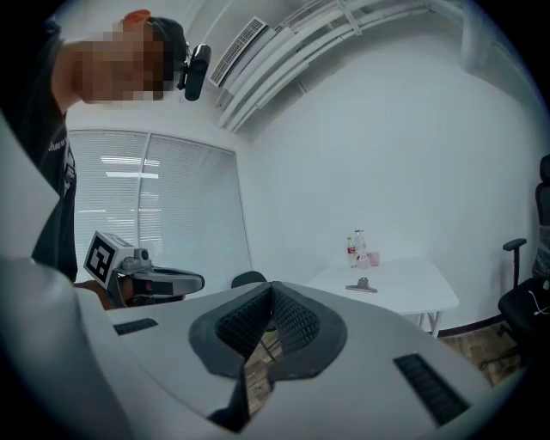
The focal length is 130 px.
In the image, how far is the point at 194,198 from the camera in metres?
1.265

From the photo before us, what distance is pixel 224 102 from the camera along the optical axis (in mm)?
1602

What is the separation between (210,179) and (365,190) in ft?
5.225

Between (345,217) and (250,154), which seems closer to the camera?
(345,217)

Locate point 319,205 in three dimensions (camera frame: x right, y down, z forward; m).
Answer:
(0.436, -0.125, 1.178)

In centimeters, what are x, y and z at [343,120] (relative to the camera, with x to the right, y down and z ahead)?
(64.8, -90.9, 93.8)

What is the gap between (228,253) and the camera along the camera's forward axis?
138.2 cm

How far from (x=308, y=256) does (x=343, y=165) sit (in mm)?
923

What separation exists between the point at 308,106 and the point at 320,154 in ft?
2.183

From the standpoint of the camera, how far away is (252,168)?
5.956 feet

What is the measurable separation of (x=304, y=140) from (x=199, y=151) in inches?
49.70

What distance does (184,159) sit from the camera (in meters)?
1.245

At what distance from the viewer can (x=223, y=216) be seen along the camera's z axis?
144.7 centimetres

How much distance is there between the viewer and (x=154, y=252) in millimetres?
912

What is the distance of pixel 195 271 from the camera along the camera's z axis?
1.114m

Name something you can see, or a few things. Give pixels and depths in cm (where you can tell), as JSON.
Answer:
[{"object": "clip", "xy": [361, 285], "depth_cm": 57.7}, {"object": "table", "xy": [412, 289]}]

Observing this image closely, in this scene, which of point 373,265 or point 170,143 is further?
point 170,143

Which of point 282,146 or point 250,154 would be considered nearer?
point 282,146
